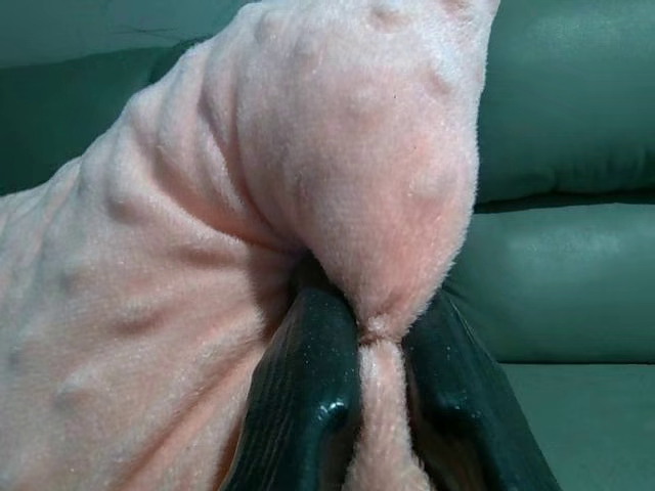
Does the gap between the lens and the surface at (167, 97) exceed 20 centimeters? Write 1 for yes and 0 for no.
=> 0
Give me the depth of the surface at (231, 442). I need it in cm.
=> Approximately 8.3 centimeters
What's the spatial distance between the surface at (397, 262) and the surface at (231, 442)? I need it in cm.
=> Approximately 5.0 centimeters
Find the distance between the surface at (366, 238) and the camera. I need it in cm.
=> Approximately 7.0 centimeters
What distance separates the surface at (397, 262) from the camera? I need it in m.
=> Approximately 0.068 meters
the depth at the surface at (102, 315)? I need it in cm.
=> Approximately 9.4 centimeters
